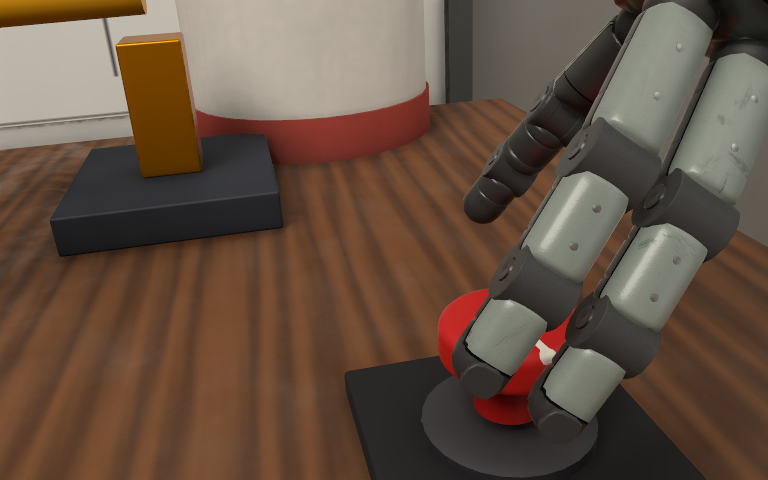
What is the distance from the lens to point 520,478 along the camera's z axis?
23.5cm

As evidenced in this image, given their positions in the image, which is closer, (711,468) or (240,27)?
(711,468)

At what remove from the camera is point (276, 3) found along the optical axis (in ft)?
1.872

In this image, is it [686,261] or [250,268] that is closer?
[686,261]

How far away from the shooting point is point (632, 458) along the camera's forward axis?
24.7 cm

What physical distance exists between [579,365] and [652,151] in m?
0.053

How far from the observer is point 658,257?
162mm

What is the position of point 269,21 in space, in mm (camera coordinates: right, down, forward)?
(-95, -182, 577)

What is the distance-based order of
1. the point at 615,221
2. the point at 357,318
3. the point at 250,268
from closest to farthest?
the point at 615,221, the point at 357,318, the point at 250,268

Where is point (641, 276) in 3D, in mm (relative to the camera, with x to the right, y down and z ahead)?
(60, 9, 162)

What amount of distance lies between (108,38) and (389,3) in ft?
2.770

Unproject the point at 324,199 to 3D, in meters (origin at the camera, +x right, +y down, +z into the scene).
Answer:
(-0.046, -0.031, 0.538)

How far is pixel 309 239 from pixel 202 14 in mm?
258

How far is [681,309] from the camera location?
0.361 metres

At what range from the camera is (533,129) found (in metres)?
0.278

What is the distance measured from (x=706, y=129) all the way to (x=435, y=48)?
1.288 meters

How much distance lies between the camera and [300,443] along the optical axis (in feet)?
0.923

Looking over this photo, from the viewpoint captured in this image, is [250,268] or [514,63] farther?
[514,63]

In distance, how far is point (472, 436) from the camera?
0.252 m

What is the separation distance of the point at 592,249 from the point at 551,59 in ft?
5.153

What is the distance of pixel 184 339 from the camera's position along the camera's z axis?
35.9 centimetres

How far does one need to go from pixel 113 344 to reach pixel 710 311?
309 mm

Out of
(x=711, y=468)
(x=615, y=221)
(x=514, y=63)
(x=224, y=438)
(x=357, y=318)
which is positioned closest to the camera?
(x=615, y=221)
